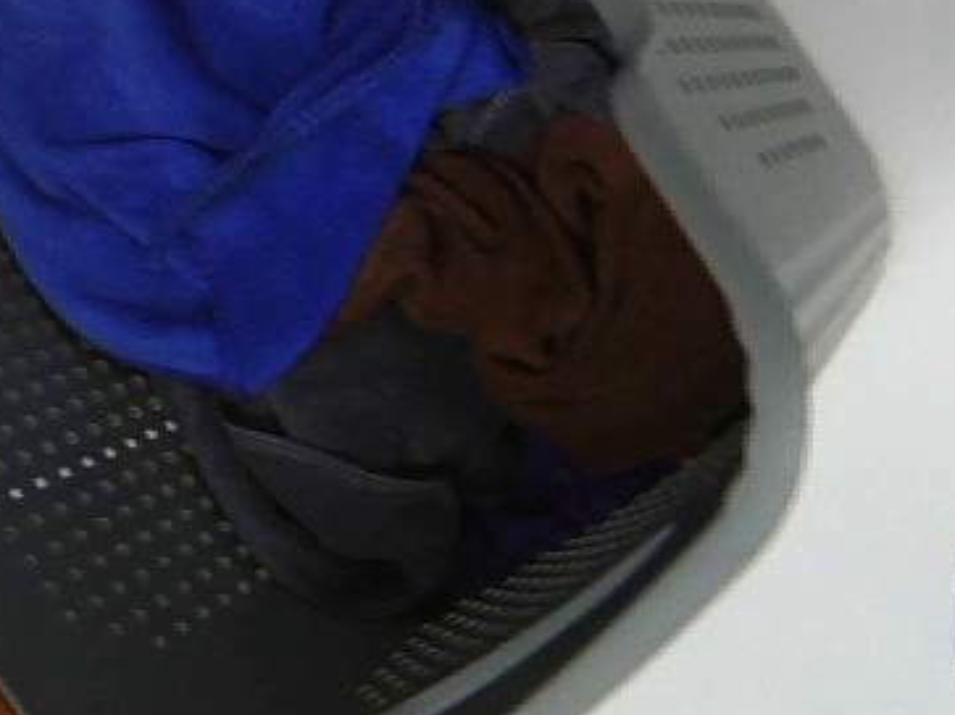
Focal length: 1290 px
Operator: Left or right of the gripper: the brown cloth at (548, 266)?
Robot: right
Operator: Left or right of the gripper: the grey basket at (756, 151)?
Robot: right
Operator: Left or right of the gripper: the towel at (148, 17)?
Robot: left
Operator: how far ahead of the gripper tips is the brown cloth at (548, 266) along its axis
Robot: 26.7cm
